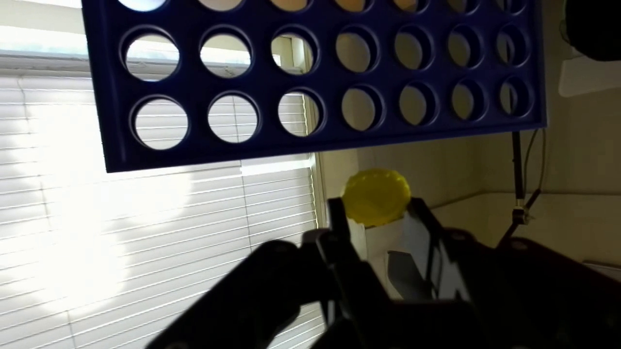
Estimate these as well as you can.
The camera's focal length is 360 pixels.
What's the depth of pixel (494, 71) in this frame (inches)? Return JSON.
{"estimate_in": 8.6}

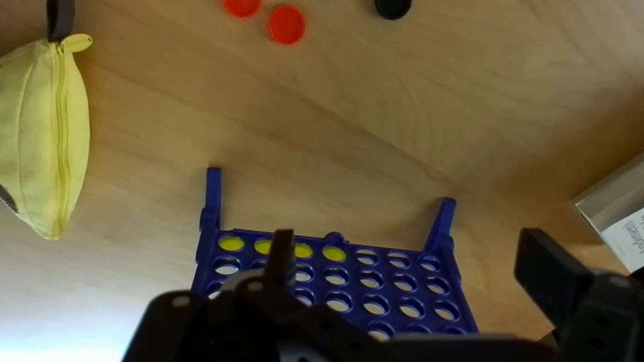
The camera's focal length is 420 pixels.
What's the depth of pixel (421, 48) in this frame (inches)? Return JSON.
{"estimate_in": 15.0}

